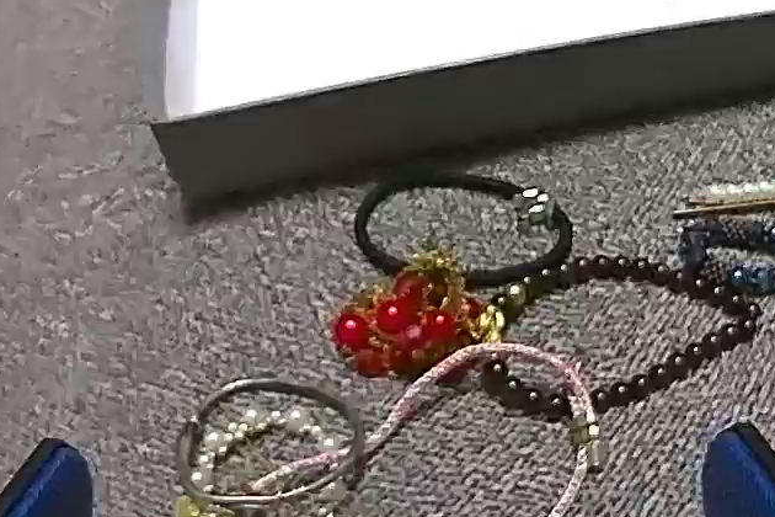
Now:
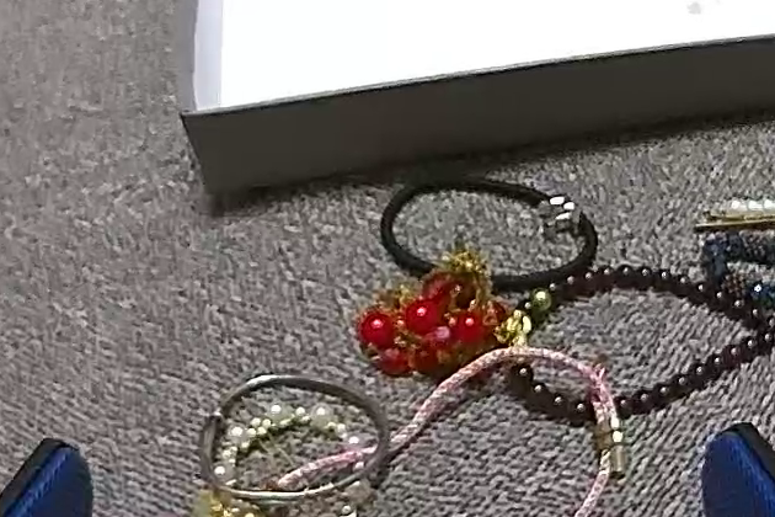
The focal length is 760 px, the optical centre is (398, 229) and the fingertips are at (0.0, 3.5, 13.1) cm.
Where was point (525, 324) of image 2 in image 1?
[499, 319]
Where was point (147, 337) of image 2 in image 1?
[126, 347]
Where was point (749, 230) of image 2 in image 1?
[730, 215]
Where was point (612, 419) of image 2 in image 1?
[588, 413]
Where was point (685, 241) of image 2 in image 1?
[663, 229]
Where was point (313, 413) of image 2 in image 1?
[289, 416]
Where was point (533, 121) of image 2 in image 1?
[507, 113]
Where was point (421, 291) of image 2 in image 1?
[393, 289]
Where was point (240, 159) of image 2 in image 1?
[213, 165]
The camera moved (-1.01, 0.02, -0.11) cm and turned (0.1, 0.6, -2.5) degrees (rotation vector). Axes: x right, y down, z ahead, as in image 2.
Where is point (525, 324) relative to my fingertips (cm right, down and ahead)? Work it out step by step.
In image 1: (499, 319)
Lens distortion: small
Corrected for the turn = (499, 319) rotated by (-0.1, -0.6, 2.5) degrees = (487, 324)
Shift in x = 487 - 525 = -38 px
Pixels from centre = 487 - 398 = 89 px
Depth = (focal length * move right - pixels from centre * move ahead) / shift = (760 * (-1.01) - 89 * (-0.11)) / (-38) = (-767.6 - (-9.79)) / (-38) = -757.81 / (-38) = 19.9 cm
Right of the camera = (x - centre x) * depth / focal length = (525 - 398) * 19.9 / 760 = 3.3 cm
Down from the camera = (y - centre y) * depth / focal length = (324 - 229) * 19.9 / 760 = 2.5 cm
From the fingertips = (right, down, depth) - fingertips = (3.3, 2.5, 19.9) - (0.0, 3.5, 13.1) = (3.3, -1.0, 6.8) cm
Between the fingers? no
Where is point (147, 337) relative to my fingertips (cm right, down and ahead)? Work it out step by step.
In image 1: (126, 347)
Lens distortion: too large to triangulate
Depth: about 21.2 cm
Right of the camera: about -7.4 cm
Down from the camera: about 3.2 cm
From the fingertips = (right, down, depth) - fingertips = (-7.4, 3.2, 21.2) - (0.0, 3.5, 13.1) = (-7.4, -0.3, 8.1) cm
Between the fingers? no
